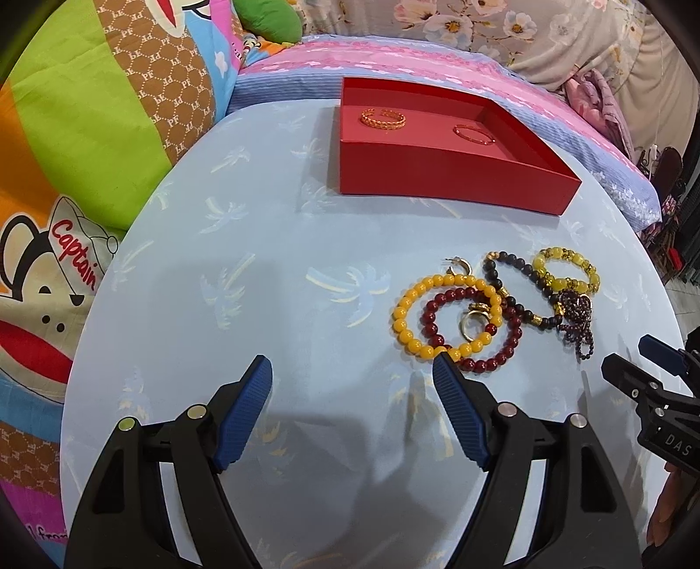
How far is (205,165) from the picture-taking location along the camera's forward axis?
241 millimetres

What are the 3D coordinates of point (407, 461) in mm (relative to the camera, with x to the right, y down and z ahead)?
(28, 86, 108)

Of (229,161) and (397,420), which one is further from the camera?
(229,161)

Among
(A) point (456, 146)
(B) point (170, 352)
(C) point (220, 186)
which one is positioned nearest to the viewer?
(B) point (170, 352)

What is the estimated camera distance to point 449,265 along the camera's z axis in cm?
17.4

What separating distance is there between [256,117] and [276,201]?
221 millimetres

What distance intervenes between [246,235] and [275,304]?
0.064 meters

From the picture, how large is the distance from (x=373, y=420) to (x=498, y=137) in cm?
39.9

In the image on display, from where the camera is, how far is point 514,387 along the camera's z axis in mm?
128

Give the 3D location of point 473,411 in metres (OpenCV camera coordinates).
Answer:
(0.039, 0.040, 0.072)

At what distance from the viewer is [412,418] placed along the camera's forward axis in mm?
120

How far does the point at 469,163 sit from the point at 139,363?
0.888 feet

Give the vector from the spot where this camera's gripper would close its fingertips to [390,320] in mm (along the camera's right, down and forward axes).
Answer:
(23, -14, 20)

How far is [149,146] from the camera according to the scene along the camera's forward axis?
0.206 meters

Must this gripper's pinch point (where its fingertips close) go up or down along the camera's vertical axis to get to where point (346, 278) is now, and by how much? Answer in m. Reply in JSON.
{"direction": "up", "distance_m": 0.039}

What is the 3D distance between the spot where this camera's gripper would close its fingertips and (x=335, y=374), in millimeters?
13

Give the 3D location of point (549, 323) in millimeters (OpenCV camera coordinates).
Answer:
(137, 27, 146)

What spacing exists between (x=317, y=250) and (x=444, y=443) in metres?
0.139

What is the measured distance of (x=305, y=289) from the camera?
0.524 ft

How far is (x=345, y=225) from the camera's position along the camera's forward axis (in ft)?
0.627

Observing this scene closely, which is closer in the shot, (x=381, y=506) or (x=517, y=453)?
(x=517, y=453)

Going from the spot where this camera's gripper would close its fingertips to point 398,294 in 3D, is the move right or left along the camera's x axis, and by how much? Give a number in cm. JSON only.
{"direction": "right", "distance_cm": 2.9}

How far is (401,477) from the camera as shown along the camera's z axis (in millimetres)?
103

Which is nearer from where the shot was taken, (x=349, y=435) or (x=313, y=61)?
(x=349, y=435)

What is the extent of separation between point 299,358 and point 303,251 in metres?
0.073

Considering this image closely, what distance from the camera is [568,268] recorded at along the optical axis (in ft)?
0.591

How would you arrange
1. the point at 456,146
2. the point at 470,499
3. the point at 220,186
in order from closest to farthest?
the point at 470,499, the point at 220,186, the point at 456,146
